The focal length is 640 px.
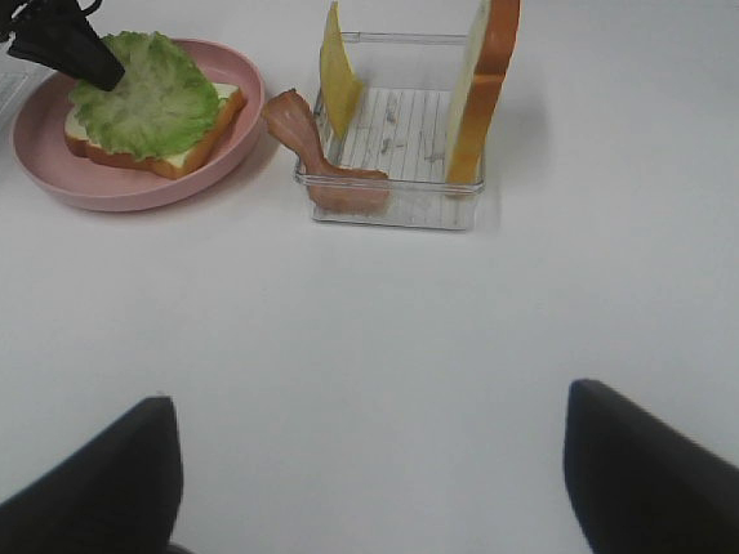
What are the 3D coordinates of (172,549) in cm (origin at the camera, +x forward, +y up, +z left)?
(33.8, -14.1, 10.2)

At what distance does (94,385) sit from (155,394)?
1.57 inches

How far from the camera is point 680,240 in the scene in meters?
0.456

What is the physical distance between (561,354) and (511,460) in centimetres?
7.9

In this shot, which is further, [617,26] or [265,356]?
[617,26]

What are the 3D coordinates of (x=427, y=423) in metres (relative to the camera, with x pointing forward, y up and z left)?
(0.376, -0.085, -0.034)

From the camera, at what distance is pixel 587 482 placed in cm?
12.3

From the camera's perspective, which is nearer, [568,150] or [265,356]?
[265,356]

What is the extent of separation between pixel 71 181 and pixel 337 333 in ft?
0.845

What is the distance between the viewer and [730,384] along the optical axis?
15.13 inches

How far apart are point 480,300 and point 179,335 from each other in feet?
0.652

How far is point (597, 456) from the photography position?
4.52 inches

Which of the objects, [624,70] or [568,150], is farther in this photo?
[624,70]

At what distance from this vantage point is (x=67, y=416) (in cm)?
38.8

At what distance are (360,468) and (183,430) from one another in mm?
106

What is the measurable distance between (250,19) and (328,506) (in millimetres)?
510

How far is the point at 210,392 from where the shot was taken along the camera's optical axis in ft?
1.293

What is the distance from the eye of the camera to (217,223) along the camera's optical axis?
19.06 inches

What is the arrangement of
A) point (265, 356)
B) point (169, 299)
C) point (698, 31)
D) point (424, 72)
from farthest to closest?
point (698, 31) → point (424, 72) → point (169, 299) → point (265, 356)

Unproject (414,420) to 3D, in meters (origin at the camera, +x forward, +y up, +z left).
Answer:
(0.377, -0.084, -0.026)

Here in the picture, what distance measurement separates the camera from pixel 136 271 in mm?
457

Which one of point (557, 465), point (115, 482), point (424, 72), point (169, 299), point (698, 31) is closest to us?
point (115, 482)

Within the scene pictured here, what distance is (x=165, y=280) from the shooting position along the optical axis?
17.76 inches
